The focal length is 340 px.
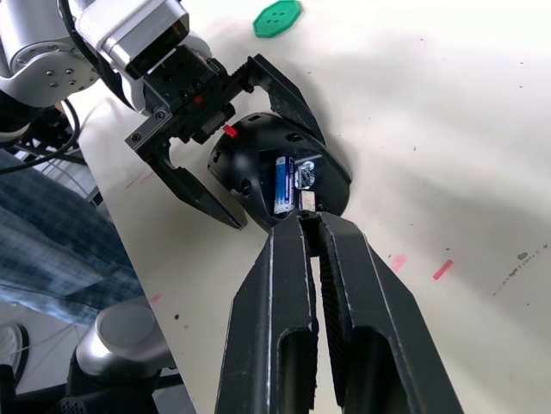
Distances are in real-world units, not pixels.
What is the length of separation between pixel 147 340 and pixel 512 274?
0.356 meters

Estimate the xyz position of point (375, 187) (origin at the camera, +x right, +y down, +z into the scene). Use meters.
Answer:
(0.056, -0.008, 0.185)

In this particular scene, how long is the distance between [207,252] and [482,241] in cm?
15.4

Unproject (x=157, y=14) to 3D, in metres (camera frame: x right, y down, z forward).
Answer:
(-0.053, -0.085, 0.151)

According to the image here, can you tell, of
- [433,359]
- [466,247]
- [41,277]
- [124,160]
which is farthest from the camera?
[41,277]

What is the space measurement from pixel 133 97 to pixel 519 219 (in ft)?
0.728

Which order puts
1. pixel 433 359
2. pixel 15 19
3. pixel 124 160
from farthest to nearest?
pixel 124 160
pixel 15 19
pixel 433 359

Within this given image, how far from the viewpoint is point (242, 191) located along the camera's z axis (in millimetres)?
198

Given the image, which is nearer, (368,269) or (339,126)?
(368,269)

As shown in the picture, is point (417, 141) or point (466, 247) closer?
point (466, 247)

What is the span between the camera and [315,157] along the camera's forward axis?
18.8 cm

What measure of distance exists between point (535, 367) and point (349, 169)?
124 mm

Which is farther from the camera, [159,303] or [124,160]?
[124,160]

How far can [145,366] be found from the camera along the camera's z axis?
0.356m

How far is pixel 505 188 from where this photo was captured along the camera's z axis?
0.153m

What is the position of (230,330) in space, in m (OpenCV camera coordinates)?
(-0.008, 0.024, 0.062)

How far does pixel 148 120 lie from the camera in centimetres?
20.4

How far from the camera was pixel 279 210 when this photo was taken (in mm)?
186

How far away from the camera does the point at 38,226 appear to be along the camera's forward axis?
32.69 inches

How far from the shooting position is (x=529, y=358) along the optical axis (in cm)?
12.1

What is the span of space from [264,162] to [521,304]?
138 millimetres

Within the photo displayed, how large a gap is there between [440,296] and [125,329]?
34.4 cm

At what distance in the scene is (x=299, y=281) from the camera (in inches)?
2.63
